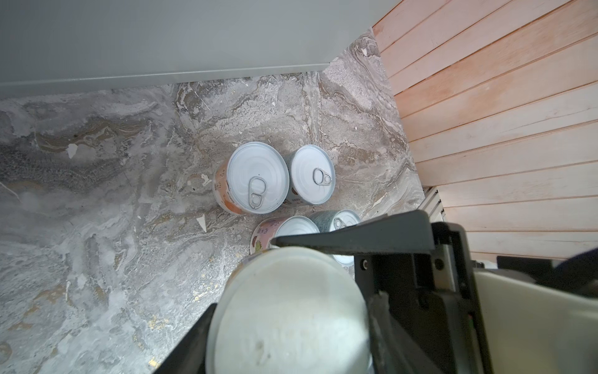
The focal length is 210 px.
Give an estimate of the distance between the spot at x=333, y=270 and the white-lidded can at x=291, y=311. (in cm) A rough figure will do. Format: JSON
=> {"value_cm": 2}
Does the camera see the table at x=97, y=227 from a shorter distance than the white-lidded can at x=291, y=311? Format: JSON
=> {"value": false}
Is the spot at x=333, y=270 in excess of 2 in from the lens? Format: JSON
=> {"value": true}
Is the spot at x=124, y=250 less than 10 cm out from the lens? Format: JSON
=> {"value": false}
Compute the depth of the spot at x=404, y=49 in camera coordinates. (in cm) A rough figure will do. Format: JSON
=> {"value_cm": 56}
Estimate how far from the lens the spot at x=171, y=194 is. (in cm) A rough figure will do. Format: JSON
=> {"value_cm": 24}
